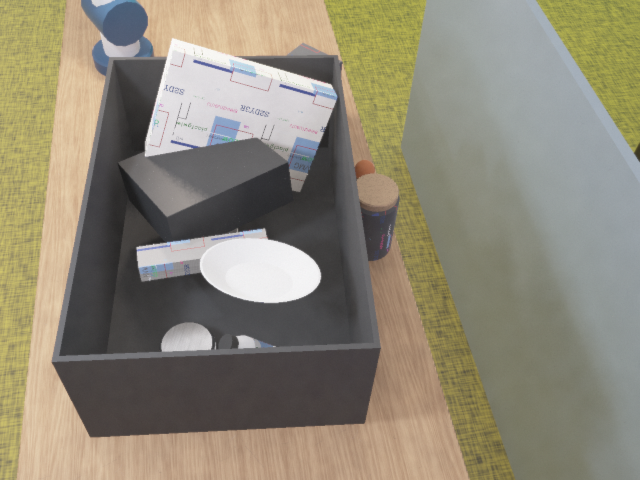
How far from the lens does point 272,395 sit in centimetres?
95.0

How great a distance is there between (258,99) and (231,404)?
49.5 centimetres

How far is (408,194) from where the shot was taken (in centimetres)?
221.3

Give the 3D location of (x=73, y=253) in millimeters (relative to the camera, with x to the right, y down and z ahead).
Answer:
(-333, 18, 945)

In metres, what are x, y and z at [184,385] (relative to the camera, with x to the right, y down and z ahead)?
(-0.176, 0.189, 0.910)

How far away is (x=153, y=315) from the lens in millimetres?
1143

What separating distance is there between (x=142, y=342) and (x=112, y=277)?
0.411 ft

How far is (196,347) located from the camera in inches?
42.09

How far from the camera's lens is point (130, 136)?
1.349 m

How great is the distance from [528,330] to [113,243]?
34.21 inches

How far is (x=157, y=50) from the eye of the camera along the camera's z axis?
1.595 m

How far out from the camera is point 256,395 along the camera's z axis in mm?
947

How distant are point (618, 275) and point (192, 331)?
683 millimetres

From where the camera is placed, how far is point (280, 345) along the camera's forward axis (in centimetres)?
111.7

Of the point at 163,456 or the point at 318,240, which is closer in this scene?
the point at 163,456

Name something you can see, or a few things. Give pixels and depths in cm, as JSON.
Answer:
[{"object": "box", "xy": [238, 107], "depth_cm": 115.2}]

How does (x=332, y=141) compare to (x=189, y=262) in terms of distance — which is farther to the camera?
(x=332, y=141)
